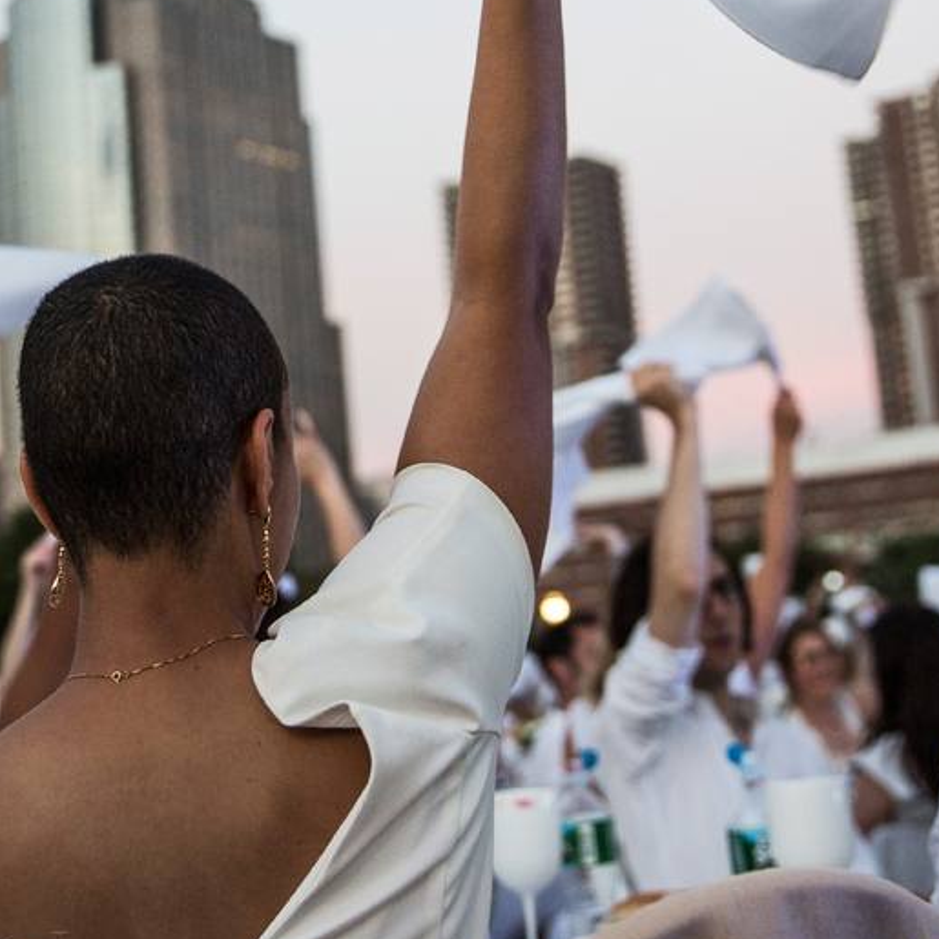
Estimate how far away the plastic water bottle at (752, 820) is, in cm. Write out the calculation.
Endpoints: (736, 744), (754, 870)
True span ≈ 26.6 cm
Span in the image = √((754 - 736)² + (870 - 744)²) = 127 px
Focal length ≈ 1940 px
Depth = focal length · true span / span in the image = 1940 · 26.6 / 127 = 406.3 cm
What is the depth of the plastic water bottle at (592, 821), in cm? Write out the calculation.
Endpoints: (574, 749), (613, 909)
True span ≈ 37.3 cm
Span in the image = √((613 - 574)² + (909 - 749)²) = 165 px
Depth = focal length · true span / span in the image = 1940 · 37.3 / 165 = 438.6 cm
